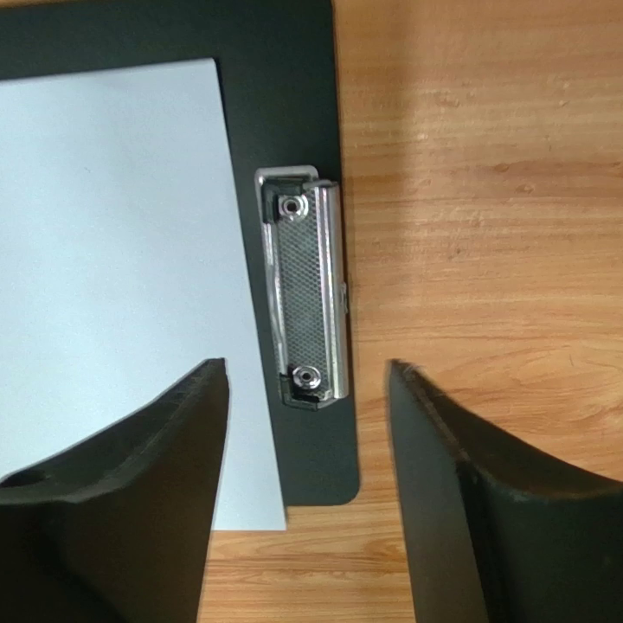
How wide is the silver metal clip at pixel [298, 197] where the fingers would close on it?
Around 30 mm
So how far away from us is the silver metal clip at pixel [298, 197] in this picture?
Around 199 mm
